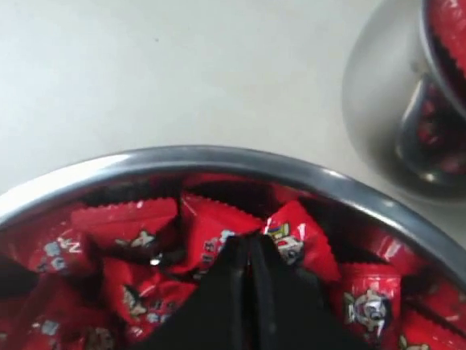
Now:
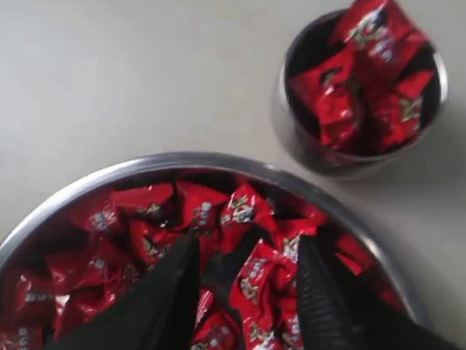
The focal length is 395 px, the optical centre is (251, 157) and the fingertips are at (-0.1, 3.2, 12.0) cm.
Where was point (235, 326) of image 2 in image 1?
out of view
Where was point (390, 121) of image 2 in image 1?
out of view
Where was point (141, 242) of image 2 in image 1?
[119, 293]
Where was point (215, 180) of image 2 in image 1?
[243, 196]
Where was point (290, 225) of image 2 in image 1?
[359, 273]
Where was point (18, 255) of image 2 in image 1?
out of view
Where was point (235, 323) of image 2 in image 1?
out of view
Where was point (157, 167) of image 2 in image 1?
[152, 167]
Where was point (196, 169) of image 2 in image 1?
[216, 175]
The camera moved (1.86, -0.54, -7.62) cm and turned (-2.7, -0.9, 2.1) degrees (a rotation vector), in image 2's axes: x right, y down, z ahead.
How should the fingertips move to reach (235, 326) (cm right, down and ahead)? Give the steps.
In image 1: out of view, so can't triangulate
Depth ≈ 21.3 cm
Right of the camera = (x - centre x) · depth / focal length = (235 - 251) · 21.3 / 395 = -0.9 cm
Down from the camera = (y - centre y) · depth / focal length = (326 - 157) · 21.3 / 395 = 9.1 cm
From the fingertips = (right, down, depth) - fingertips = (-0.9, 9.1, 21.3) - (-0.1, 3.2, 12.0) = (-0.8, 5.9, 9.3) cm
Between the fingers? no
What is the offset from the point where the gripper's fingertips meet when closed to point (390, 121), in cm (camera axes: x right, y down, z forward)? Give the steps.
In image 1: out of view, so can't triangulate
Depth ≈ 16.2 cm
Right of the camera = (x - centre x) · depth / focal length = (390 - 251) · 16.2 / 395 = 5.7 cm
Down from the camera = (y - centre y) · depth / focal length = (121 - 157) · 16.2 / 395 = -1.5 cm
From the fingertips = (right, down, depth) - fingertips = (5.7, -1.5, 16.2) - (-0.1, 3.2, 12.0) = (5.8, -4.7, 4.2) cm
Between the fingers? no
